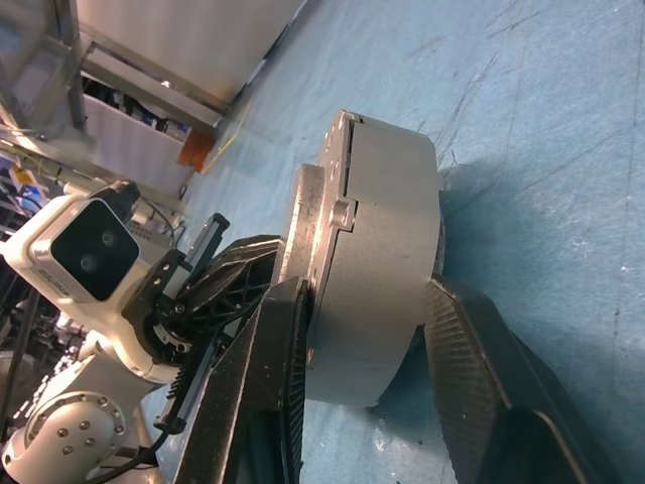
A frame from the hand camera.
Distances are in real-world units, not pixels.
How far from the spot at (387, 275) is the spot at (423, 19)?

20.3cm.

Let me know the depth of the spot at (423, 19).

23.4cm.

Measure the spot at (526, 319) to the spot at (291, 158), straight line.

29.0cm.

